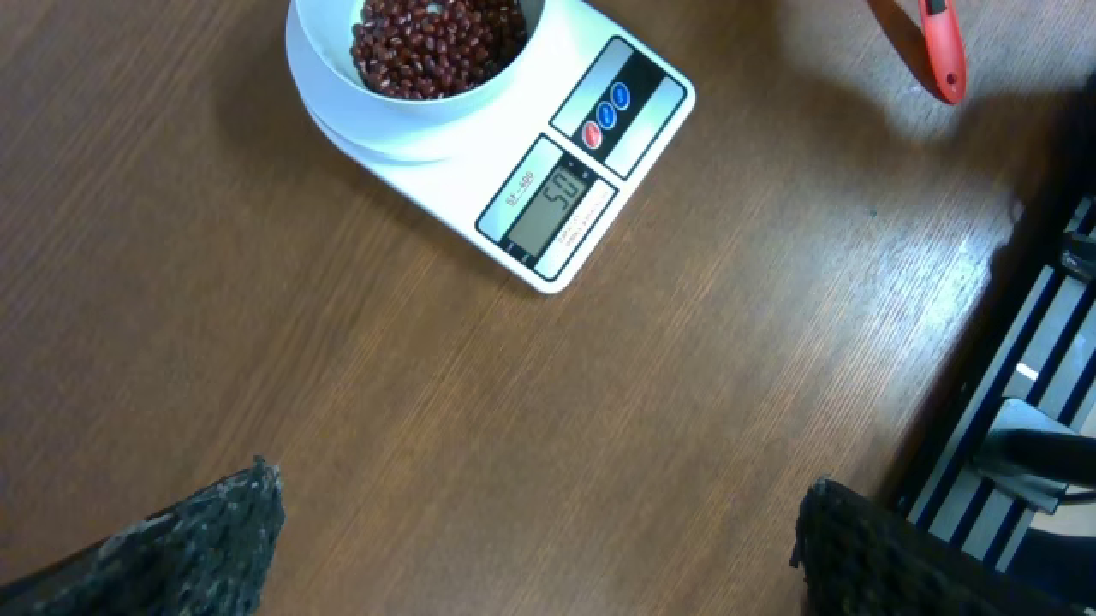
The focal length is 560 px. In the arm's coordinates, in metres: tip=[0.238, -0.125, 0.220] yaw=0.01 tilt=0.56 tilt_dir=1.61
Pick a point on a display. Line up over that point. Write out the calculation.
Display: pixel (560, 194)
Spot straight below the gripper: (556, 409)
Gap right in the image ≈ 0.002 m
Gap up in the image ≈ 0.123 m
Image right, in the arm's axes = (cos(yaw), sin(yaw)) = (cos(0.01), sin(0.01)) = (1.000, 0.010)
Image up, in the arm's axes = (-sin(yaw), cos(yaw)) = (-0.010, 1.000)
Move = gap right * image right + gap up * image up = 0.002 * (1.000, 0.010) + 0.123 * (-0.010, 1.000) = (0.001, 0.123) m
New position = tip + move = (0.238, -0.125) + (0.001, 0.123) = (0.239, -0.002) m
Length of the move = sqrt(0.001^2 + 0.123^2) = 0.123 m
Lined up before moving (within 0.02 m)? 0.123 >= 0.02, so no
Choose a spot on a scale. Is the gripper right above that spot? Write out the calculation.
Scale: pixel (523, 168)
Spot straight below the gripper: (556, 409)
Gap right in the image ≈ -0.020 m
Gap up in the image ≈ 0.136 m
Image right, in the arm's axes = (cos(yaw), sin(yaw)) = (cos(0.01), sin(0.01)) = (1.000, 0.010)
Image up, in the arm's axes = (-sin(yaw), cos(yaw)) = (-0.010, 1.000)
Move = gap right * image right + gap up * image up = -0.020 * (1.000, 0.010) + 0.136 * (-0.010, 1.000) = (-0.021, 0.136) m
New position = tip + move = (0.238, -0.125) + (-0.021, 0.136) = (0.217, 0.011) m
Length of the move = sqrt((-0.021)^2 + 0.136^2) = 0.138 m
Lined up (within 0.02 m)? 0.138 >= 0.02, so no
